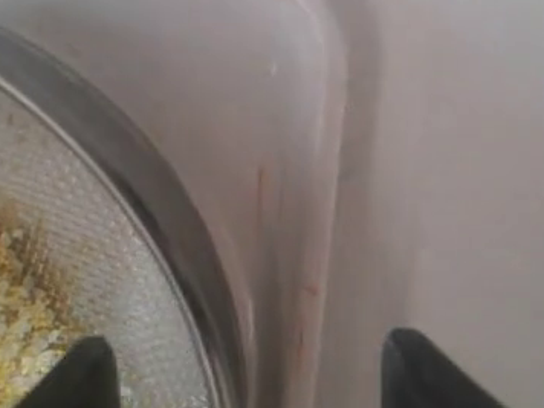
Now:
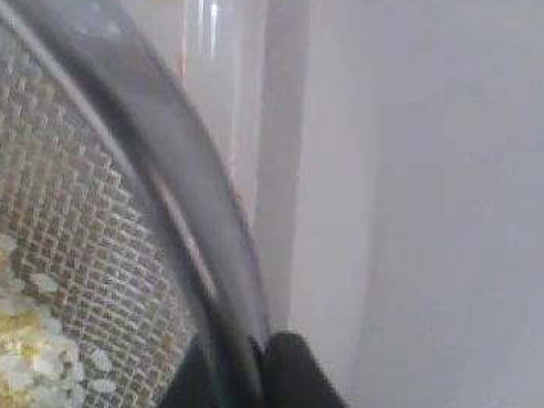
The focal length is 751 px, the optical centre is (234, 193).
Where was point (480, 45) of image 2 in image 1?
[519, 197]
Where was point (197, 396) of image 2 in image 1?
on the gripper
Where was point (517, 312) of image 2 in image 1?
out of view
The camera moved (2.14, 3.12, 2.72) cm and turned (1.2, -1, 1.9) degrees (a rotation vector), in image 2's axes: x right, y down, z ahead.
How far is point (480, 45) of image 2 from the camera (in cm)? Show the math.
In image 1: (519, 197)
Lens distortion: small
With the camera's turn undone = (519, 197) rotated by (-1.2, 1, -1.9) degrees = (534, 203)
Disparity in y = 203 - 45 = 158 px
Pixels from centre = 203 - 193 = 10 px
Depth = (focal length * move down - pixels from centre * move ahead) / disparity = (751 * 3.12 - 10 * 2.72) / 158 = (2343.12 - 27.2) / 158 = 2315.92 / 158 = 14.7 cm
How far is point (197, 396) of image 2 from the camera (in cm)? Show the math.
In image 1: it moves with the camera, so can't triangulate
Estimated depth: about 9.5 cm
